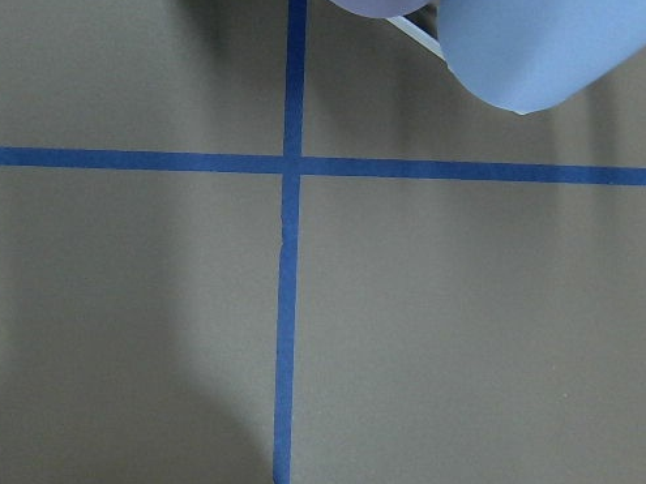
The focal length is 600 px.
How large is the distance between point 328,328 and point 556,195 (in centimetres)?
15.0

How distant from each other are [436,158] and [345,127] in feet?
0.18

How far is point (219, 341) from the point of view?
340 millimetres

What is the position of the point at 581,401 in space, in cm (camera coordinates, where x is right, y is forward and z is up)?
(15.0, 36.0, -9.3)

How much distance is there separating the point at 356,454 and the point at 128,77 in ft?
0.81

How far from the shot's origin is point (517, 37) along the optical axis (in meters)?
0.23

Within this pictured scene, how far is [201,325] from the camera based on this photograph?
1.108ft

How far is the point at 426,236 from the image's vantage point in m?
0.34

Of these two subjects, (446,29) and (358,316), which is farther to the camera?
(358,316)

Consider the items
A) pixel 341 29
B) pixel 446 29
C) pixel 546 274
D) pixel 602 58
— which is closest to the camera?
pixel 602 58

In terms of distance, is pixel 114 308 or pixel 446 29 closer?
pixel 446 29

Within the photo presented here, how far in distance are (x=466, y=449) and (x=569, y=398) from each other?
0.220 feet

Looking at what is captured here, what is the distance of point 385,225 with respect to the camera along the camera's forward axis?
34.2cm

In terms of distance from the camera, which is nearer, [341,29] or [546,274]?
[341,29]

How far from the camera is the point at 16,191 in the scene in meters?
0.32

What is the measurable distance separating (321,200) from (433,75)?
9.3cm

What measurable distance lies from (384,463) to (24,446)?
0.21 metres

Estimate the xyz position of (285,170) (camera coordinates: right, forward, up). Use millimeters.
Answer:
(-21, 334, 40)

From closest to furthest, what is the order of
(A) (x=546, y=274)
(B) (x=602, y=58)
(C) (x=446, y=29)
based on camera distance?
(B) (x=602, y=58)
(C) (x=446, y=29)
(A) (x=546, y=274)

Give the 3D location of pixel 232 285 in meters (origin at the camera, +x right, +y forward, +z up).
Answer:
(-0.051, 0.337, -0.024)

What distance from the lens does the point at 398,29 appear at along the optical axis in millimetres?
332

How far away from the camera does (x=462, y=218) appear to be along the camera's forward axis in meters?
0.34

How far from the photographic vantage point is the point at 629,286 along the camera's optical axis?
1.168 ft
